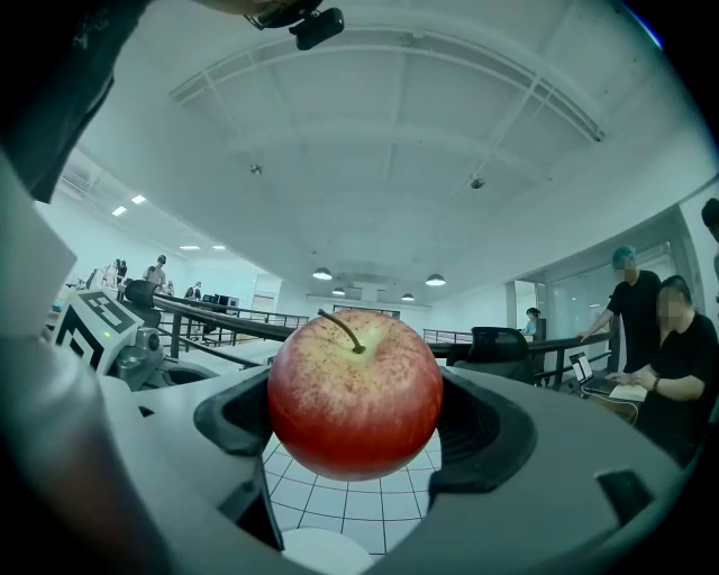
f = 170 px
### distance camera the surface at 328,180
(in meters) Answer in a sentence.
Along the camera's viewing axis, the surface at 328,180 is 2.85 meters out.

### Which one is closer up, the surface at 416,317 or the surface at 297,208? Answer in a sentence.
Of the surface at 297,208 and the surface at 416,317, the one nearer the lens is the surface at 297,208.

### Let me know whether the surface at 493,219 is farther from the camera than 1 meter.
yes

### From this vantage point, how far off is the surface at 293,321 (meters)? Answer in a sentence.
The camera depth at the surface at 293,321 is 6.47 meters.

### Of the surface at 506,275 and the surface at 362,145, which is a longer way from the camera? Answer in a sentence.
Between the surface at 506,275 and the surface at 362,145, the one lying at greater depth is the surface at 506,275.

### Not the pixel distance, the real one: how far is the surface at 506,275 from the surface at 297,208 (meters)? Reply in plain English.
Straight-line distance, the surface at 506,275 to the surface at 297,208: 4.82 meters.

